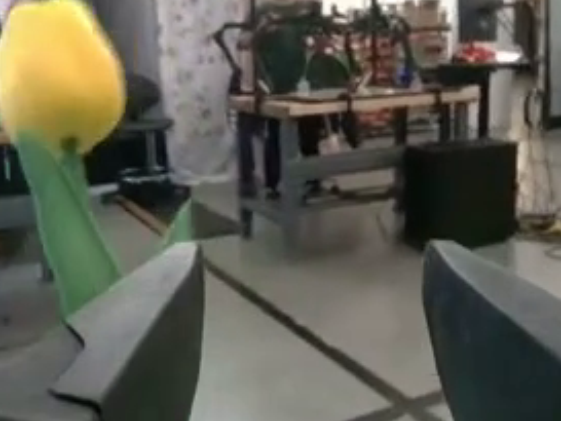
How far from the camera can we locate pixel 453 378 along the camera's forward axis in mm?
97

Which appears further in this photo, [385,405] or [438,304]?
[385,405]

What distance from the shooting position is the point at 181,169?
518.8 cm

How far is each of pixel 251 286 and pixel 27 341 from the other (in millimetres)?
1071

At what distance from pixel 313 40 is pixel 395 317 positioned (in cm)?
170.5

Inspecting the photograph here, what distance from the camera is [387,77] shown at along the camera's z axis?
4021 millimetres

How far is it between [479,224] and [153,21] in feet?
9.321

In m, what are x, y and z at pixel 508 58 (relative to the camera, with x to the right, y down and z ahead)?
(1.483, -0.995, 4.311)

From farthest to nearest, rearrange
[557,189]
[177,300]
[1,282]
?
1. [557,189]
2. [1,282]
3. [177,300]

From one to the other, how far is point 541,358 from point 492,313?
11 mm

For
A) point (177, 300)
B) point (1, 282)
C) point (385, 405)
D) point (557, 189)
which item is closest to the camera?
point (177, 300)

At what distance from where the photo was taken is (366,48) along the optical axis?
394.0 cm

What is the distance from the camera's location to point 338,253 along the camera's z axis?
148.08 inches

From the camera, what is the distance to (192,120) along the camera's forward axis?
5.060 meters

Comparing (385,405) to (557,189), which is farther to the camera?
(557,189)

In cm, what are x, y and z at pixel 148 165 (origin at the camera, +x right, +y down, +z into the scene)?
(-105.2, -36.6, 527.5)

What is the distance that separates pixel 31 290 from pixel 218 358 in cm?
120.2

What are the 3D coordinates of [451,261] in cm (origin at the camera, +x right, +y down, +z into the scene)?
(2.5, 0.7, 9.8)

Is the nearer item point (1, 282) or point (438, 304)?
point (438, 304)

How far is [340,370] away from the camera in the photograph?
244.8cm

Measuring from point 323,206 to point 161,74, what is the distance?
1.969 m

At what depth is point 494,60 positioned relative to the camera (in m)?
4.230

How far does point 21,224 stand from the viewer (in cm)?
279.1
